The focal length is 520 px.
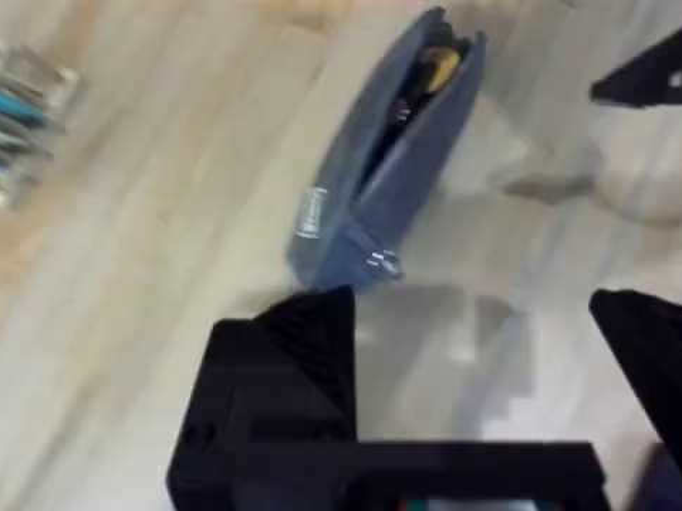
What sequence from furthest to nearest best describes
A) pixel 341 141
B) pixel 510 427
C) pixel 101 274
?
1. pixel 101 274
2. pixel 510 427
3. pixel 341 141

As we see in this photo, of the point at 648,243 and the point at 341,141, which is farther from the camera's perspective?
the point at 648,243

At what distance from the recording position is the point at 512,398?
1.321 feet

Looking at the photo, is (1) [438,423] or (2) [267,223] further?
(2) [267,223]

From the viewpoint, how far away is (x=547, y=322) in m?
0.41

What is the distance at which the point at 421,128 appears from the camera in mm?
350

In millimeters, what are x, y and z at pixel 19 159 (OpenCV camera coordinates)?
(-257, -77, 423)

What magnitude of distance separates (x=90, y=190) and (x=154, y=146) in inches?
2.51

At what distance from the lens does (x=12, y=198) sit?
0.43 meters

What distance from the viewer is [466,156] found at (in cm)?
43.3

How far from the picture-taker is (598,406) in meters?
0.40

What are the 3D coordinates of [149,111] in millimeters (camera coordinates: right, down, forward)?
(-163, -123, 449)

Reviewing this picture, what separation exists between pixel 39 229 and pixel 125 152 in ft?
0.31

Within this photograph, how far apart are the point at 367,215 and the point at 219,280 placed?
154mm

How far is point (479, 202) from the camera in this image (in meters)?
0.43

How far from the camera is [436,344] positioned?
1.345 ft

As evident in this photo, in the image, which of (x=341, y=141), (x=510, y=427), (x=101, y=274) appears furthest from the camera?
(x=101, y=274)

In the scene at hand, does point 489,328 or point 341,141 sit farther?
point 489,328

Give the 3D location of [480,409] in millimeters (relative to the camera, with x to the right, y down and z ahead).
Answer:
(110, 121, 402)

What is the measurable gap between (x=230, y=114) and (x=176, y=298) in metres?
0.16

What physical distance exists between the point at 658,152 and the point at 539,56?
0.426 ft

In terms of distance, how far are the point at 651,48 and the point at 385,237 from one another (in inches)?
7.22

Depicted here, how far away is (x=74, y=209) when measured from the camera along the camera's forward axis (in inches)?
17.17
